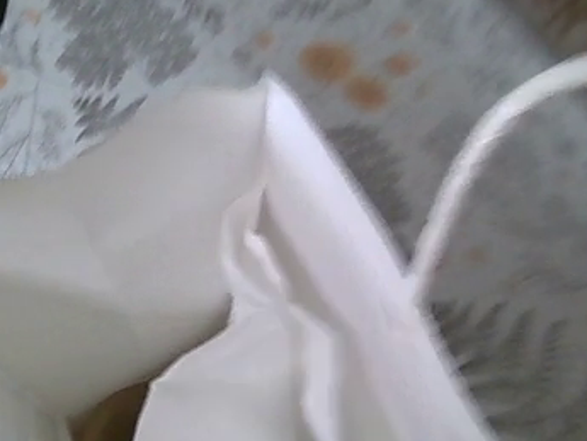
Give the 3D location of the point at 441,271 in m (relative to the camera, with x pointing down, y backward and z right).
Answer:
(0.034, -0.441, 0.097)

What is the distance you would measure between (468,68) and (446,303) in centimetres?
19.9

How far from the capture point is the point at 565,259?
1.482 feet

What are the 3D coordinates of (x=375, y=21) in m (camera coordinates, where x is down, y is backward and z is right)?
(-0.158, -0.546, 0.064)

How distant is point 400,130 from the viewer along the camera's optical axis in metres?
0.494

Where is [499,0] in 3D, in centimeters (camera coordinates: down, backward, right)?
(-18.1, -57.1, 17.0)

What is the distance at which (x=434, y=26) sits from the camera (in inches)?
21.53

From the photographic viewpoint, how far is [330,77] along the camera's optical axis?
0.514m

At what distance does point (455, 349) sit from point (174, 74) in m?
0.285

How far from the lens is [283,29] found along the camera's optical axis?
1.752ft

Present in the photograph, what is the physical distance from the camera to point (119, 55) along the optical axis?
0.511 m

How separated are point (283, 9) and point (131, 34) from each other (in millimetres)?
122

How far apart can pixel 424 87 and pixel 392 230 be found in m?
0.126

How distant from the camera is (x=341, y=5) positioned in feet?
1.807

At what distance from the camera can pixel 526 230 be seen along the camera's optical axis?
461 millimetres

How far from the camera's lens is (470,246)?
1.482 ft
